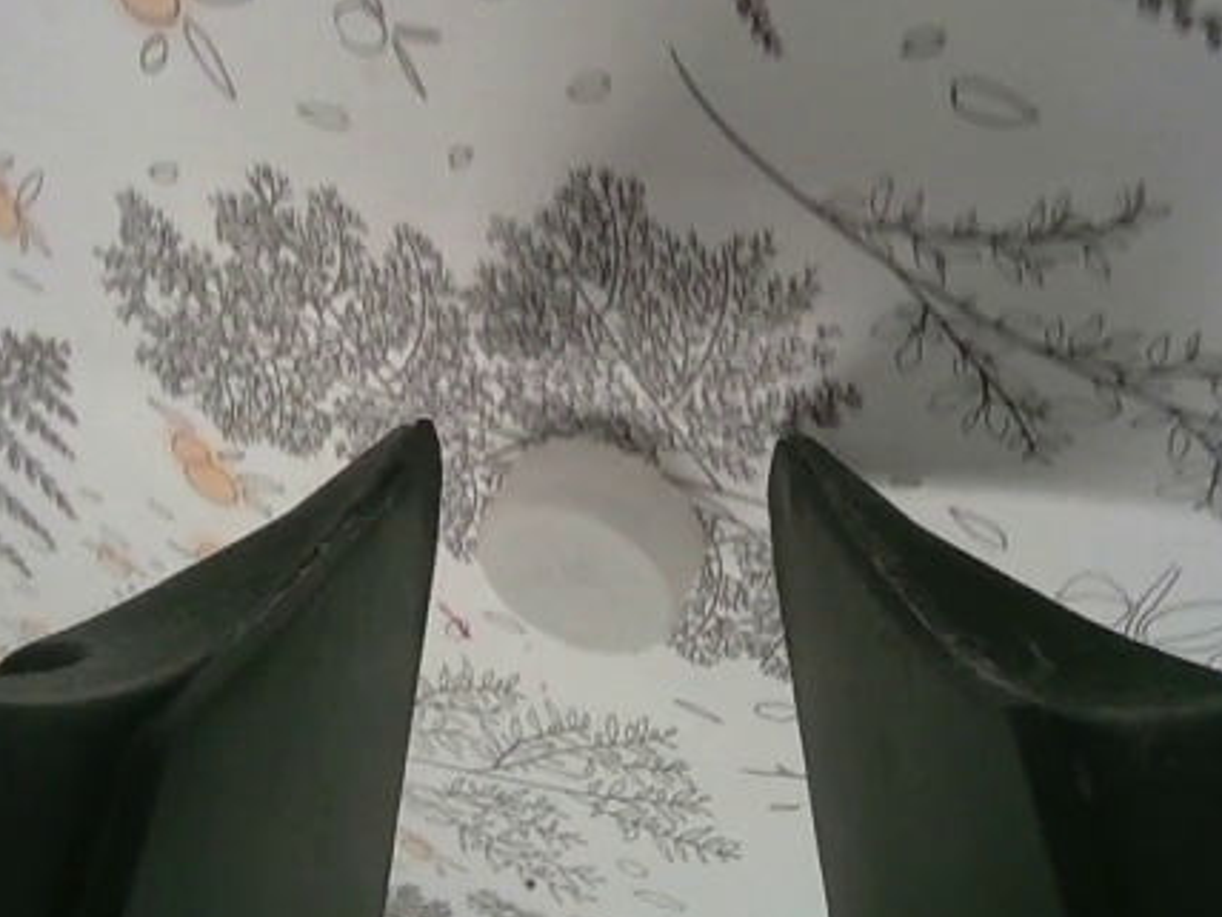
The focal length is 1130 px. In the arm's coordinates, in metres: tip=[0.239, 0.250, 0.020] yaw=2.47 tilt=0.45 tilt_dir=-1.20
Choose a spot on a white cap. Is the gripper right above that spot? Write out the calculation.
White cap: pixel (589, 544)
Going straight down, the gripper lands at: (629, 412)
Error right in the image ≈ -0.003 m
Error up in the image ≈ -0.022 m
Image right, in the arm's axes = (cos(yaw), sin(yaw)) = (cos(2.47), sin(2.47)) = (-0.783, 0.622)
Image up, in the arm's axes = (-sin(yaw), cos(yaw)) = (-0.622, -0.783)
Move = error right · image right + error up · image up = -0.003 · (-0.783, 0.622) + (-0.022) · (-0.622, -0.783) = (0.016, 0.015) m
New position = tip + move = (0.239, 0.250) + (0.016, 0.015) = (0.255, 0.265) m
Distance to move = √(0.016² + 0.015²) = 0.022 m
Lined up (within 0.02 m)? 0.022 ≥ 0.02, so no
